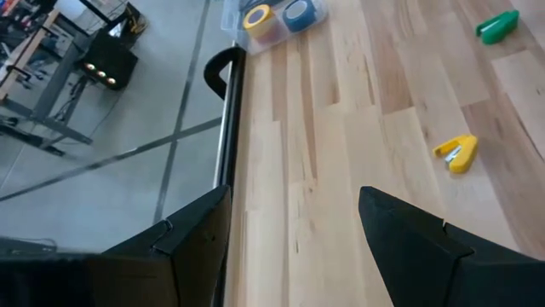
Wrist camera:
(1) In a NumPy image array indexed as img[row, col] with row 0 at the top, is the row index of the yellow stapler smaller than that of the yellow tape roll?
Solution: no
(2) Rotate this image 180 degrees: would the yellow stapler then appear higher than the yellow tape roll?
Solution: yes
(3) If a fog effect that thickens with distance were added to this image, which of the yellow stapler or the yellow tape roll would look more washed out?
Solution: the yellow tape roll
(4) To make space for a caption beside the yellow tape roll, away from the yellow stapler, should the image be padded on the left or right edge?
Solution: left
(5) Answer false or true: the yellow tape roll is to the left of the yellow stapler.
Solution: true
